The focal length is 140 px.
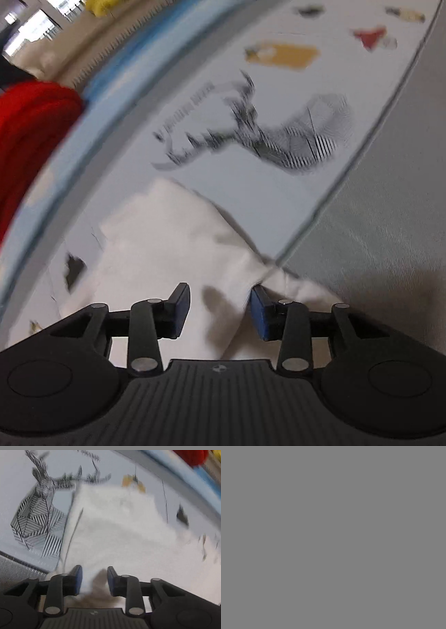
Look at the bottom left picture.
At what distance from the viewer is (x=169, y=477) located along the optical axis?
0.406 meters

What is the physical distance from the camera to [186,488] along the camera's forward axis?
0.447m

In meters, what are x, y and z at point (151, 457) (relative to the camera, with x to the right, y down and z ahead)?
(0.146, -0.272, 0.405)

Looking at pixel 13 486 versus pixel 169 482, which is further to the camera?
pixel 169 482

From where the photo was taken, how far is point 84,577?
6.99 inches

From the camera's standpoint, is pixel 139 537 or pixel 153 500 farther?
pixel 153 500

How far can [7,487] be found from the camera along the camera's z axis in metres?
0.163

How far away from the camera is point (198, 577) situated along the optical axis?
30.2 cm

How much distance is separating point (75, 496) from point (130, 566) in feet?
0.461

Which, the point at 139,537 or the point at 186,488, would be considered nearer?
the point at 139,537

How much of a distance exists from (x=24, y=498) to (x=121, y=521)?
0.527 ft

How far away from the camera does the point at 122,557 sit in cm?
21.6

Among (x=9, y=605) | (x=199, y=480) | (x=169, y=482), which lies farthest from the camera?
(x=199, y=480)

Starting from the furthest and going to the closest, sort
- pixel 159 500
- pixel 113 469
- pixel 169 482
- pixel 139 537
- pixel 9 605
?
pixel 169 482
pixel 159 500
pixel 113 469
pixel 139 537
pixel 9 605

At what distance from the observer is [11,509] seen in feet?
0.519

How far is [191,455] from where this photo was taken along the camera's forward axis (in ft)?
1.682

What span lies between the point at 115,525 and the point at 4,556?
0.561ft

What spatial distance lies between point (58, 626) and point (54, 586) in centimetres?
3.7

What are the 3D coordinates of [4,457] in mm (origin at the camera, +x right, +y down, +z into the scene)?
(-190, -151, 171)

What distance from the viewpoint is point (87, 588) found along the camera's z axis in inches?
6.67

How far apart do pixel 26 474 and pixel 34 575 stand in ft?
0.528

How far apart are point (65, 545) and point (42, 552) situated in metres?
0.033

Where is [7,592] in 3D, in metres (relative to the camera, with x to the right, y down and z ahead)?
(-0.061, 0.033, 0.064)
